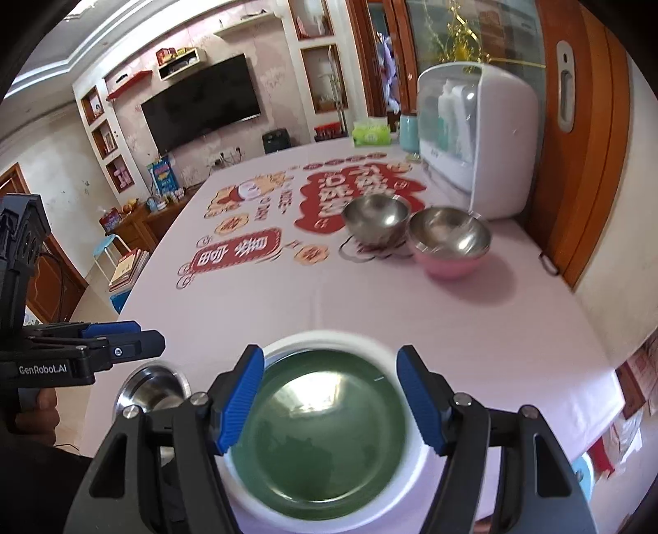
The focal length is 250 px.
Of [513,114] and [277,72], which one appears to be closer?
[513,114]

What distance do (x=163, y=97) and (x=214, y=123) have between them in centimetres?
61.8

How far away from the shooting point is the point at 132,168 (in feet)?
5.77

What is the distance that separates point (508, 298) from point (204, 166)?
253.0cm

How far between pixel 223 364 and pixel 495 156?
1.641 feet

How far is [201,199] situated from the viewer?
741 mm

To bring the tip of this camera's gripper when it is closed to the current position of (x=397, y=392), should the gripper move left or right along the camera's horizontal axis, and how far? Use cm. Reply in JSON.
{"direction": "right", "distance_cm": 5.6}

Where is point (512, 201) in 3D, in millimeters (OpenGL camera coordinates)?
(330, 148, -350)

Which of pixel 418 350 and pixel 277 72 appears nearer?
pixel 418 350

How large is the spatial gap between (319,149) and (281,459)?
93.8 cm

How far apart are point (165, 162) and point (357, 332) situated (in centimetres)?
258.4

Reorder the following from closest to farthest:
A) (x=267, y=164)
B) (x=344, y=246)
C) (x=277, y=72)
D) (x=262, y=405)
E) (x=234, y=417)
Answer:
1. (x=234, y=417)
2. (x=262, y=405)
3. (x=344, y=246)
4. (x=267, y=164)
5. (x=277, y=72)

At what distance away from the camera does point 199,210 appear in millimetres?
673

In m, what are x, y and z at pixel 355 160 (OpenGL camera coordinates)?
(0.076, 0.370, -0.697)

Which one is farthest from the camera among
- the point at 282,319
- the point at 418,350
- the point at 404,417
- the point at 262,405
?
the point at 282,319

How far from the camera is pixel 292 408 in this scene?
8.80 inches

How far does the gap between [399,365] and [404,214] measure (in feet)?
1.01

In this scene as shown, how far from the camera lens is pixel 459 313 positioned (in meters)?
0.29

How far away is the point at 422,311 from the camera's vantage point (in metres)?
0.30

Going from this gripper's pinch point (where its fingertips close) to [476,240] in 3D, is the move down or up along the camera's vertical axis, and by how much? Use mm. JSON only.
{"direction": "up", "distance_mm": 94}

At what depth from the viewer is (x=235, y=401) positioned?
79mm

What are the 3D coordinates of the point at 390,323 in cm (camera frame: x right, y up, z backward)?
(7.4, -5.0, -29.9)

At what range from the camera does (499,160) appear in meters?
0.29

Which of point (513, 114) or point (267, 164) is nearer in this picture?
point (513, 114)

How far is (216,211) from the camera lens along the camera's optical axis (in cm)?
63.8

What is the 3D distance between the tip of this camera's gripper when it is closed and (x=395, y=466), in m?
0.12

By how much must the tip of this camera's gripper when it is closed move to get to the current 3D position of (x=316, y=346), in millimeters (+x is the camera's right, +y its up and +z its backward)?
(-17, -35, -146)
